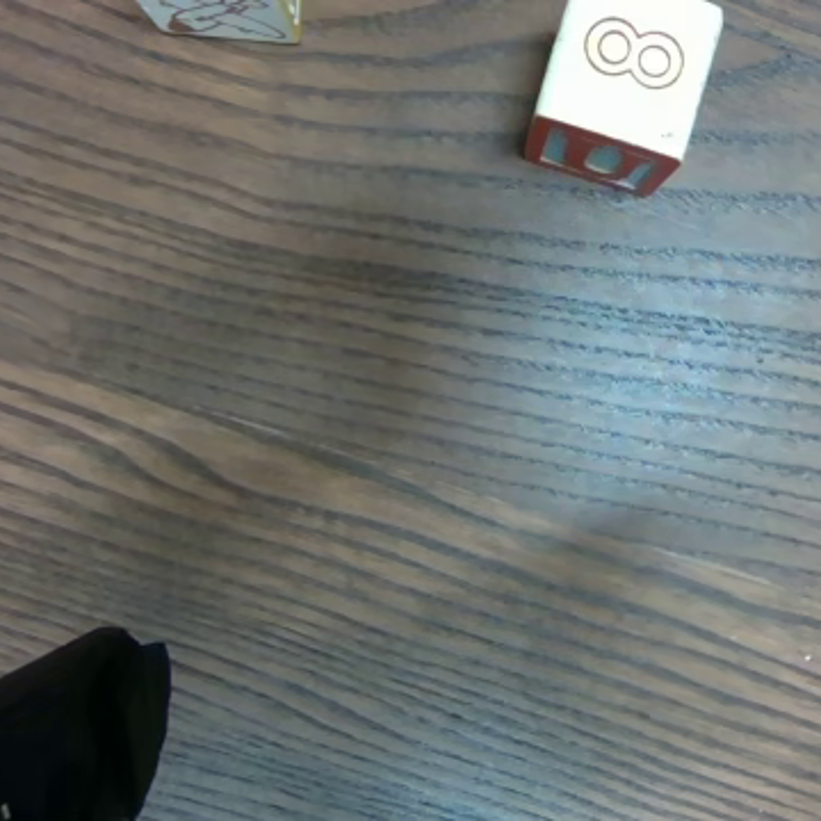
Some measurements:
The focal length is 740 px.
To grasp the cube near [632, 53], the jaws have to slide right.
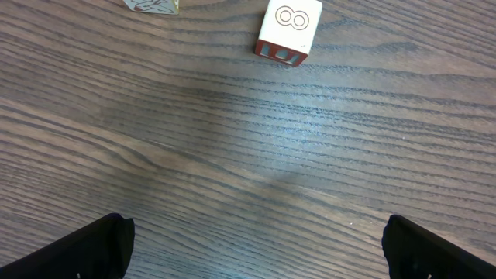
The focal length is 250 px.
To grasp the cube near [291, 18], the jaws have to slide right.
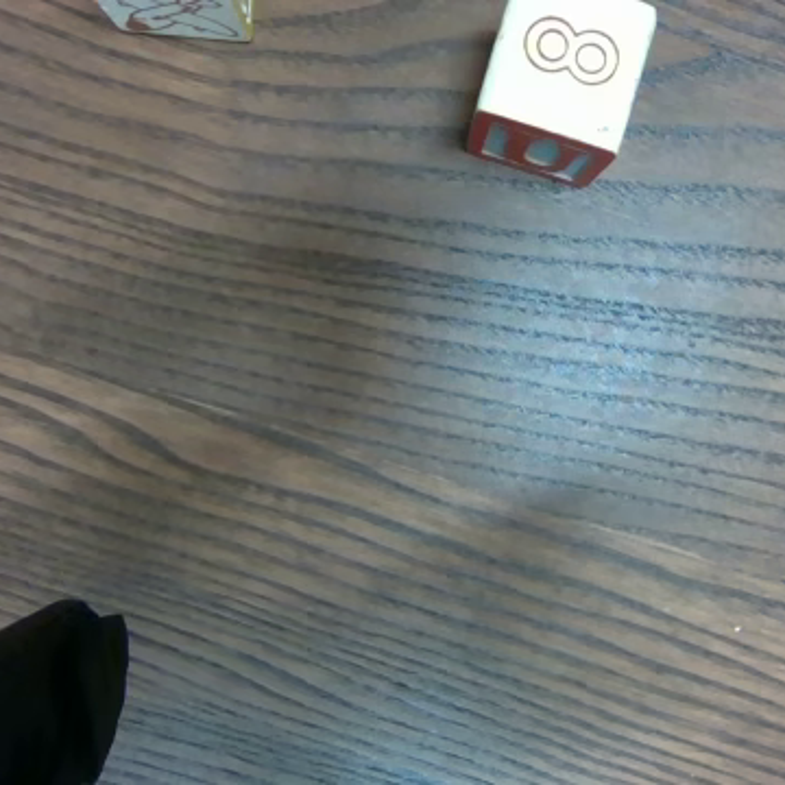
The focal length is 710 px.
To grasp the cube near [570, 53], the jaws have to slide right.
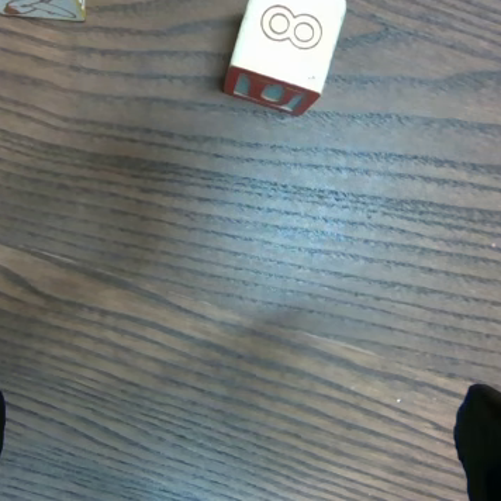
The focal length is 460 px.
To grasp the cube near [290, 27], the jaws have to slide right.
